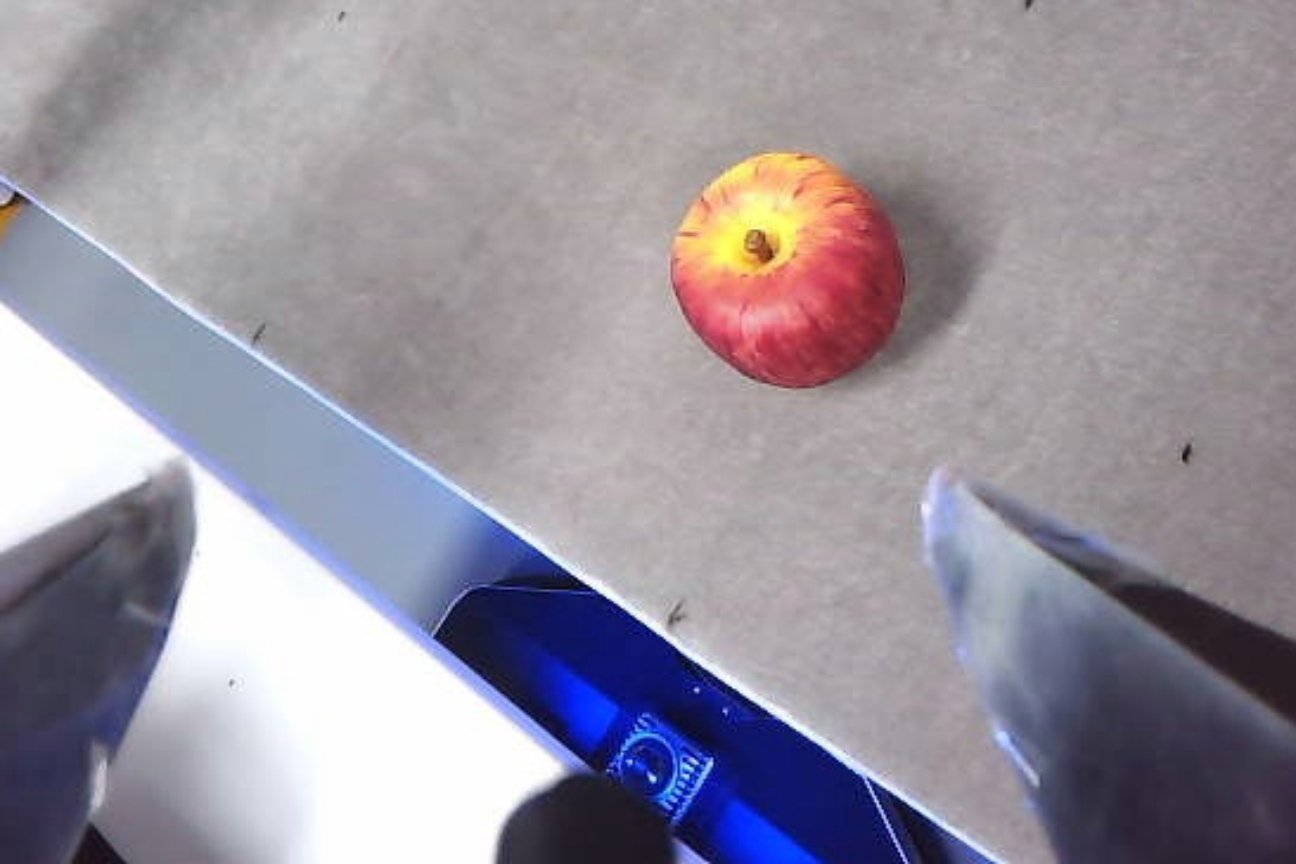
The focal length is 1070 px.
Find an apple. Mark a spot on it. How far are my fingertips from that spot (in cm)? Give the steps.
Where the fingertips would meet: at (567, 498), depth ≈ 13.4 cm
Apple: at (787, 268), depth ≈ 31.4 cm
Forward = object depth − fingertip depth = 31.4 − 13.4 = 18.0 cm
Right of the fingertips ≈ 6.5 cm
Down from the fingertips ≈ -3.3 cm
Distance = √(forward² + right² + down²) = √(18.0² + 6.5² + (-3.3)²) = 19.4 cm
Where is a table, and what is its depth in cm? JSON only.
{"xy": [505, 39], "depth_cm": 46.4}
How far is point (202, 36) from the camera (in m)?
0.538
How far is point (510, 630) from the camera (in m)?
1.063
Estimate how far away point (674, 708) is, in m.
0.952
